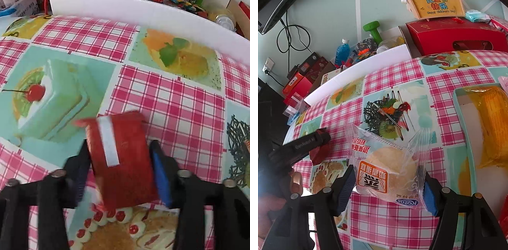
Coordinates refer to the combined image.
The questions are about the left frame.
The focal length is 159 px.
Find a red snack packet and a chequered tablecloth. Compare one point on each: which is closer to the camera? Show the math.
Red snack packet: at (123, 163), depth ≈ 9.9 cm
Chequered tablecloth: at (171, 101), depth ≈ 15.0 cm
Comparison: 9.9 < 15.0
Closer: red snack packet
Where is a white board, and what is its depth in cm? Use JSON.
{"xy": [146, 12], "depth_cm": 20.0}
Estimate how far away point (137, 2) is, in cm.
19.4
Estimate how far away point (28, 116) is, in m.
0.13
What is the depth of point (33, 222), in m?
0.09
